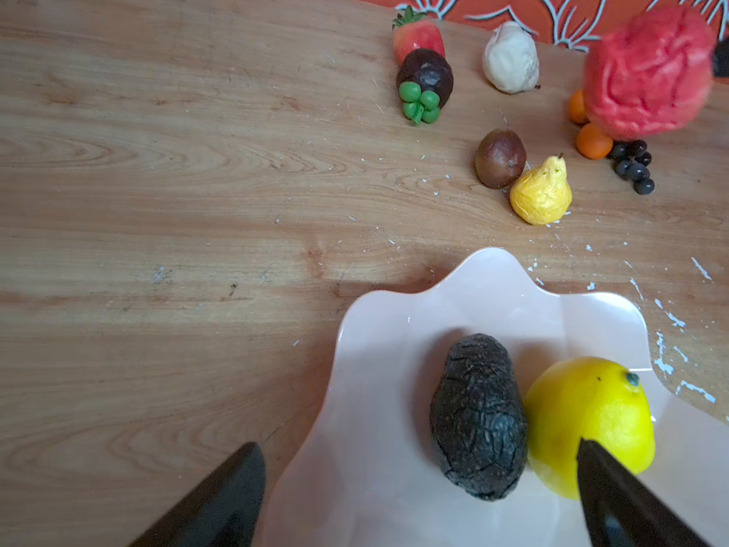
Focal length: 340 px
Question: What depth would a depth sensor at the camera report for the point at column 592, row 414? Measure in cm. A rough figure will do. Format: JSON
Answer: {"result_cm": 15}

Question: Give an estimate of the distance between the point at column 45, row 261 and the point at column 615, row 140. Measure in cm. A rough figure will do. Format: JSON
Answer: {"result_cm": 55}

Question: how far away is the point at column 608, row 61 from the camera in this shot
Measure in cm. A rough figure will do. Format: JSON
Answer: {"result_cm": 18}

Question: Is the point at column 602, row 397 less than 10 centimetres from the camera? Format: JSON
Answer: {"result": false}

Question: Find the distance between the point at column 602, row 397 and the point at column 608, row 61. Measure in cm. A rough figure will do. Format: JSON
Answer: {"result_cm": 19}

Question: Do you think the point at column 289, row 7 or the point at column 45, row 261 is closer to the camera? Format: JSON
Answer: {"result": "point at column 45, row 261"}

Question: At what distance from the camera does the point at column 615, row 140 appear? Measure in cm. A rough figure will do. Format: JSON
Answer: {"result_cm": 37}

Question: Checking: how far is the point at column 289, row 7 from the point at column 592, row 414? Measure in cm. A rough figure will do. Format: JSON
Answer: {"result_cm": 54}

